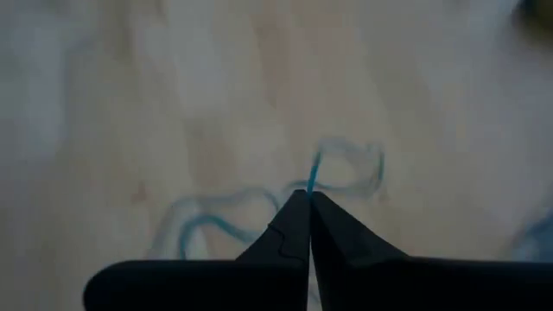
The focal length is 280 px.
Distance of pixel (354, 161) from the lens?
Answer: 22.7 centimetres.
depth of pixel (185, 53)
Answer: 28.6 centimetres.
Is pixel (14, 53) farther from the camera than pixel (310, 136), or is it the other way around?
Answer: Pixel (14, 53).
